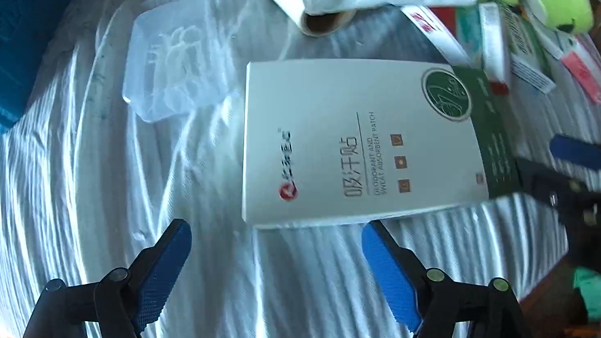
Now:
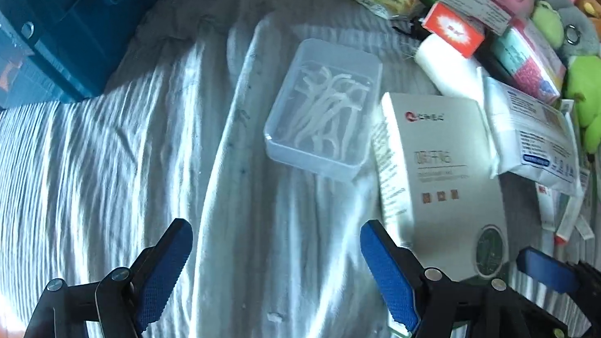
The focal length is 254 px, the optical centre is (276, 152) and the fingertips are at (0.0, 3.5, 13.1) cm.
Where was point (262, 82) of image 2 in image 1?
[114, 50]
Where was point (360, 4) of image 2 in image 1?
out of view
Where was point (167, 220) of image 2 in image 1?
[63, 179]
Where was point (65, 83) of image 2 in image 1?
out of view
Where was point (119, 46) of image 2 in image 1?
[30, 74]
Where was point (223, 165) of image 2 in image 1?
[85, 114]
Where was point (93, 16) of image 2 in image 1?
[1, 56]
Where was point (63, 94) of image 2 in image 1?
[1, 127]
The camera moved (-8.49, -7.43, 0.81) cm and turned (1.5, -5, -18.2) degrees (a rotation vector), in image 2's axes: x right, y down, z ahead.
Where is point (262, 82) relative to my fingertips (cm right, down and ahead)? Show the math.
In image 1: (114, 50)
Lens distortion: too large to triangulate
Depth ≈ 18.9 cm
Right of the camera ≈ -1.1 cm
Down from the camera ≈ -5.4 cm
From the fingertips = (right, down, depth) − fingertips = (-1.1, -5.4, 18.9) − (0.0, 3.5, 13.1) = (-1.1, -8.9, 5.8) cm
Between the fingers? no
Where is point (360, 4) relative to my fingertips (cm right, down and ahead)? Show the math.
In image 1: out of view, so can't triangulate
Depth ≈ 23.2 cm
Right of the camera ≈ 9.1 cm
Down from the camera ≈ -16.1 cm
From the fingertips = (right, down, depth) − fingertips = (9.1, -16.1, 23.2) − (0.0, 3.5, 13.1) = (9.1, -19.6, 10.1) cm
Between the fingers? no
